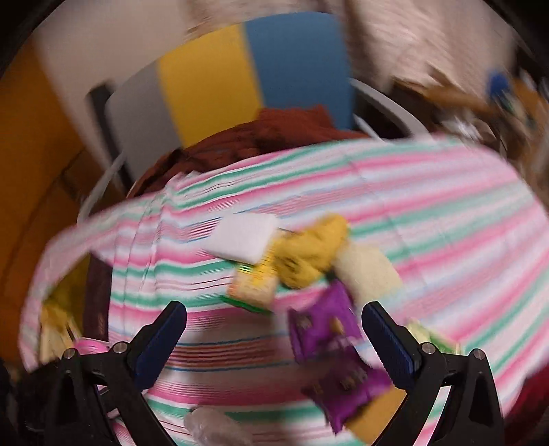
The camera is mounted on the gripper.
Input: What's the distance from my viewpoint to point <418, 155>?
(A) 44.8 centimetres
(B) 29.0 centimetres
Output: B
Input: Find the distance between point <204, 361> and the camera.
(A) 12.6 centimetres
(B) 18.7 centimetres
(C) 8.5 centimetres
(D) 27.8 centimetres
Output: B
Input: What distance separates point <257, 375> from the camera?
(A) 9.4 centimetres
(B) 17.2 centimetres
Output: B
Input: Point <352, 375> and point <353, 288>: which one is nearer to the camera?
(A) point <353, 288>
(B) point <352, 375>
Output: B
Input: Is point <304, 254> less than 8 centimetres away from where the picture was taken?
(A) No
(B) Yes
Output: A
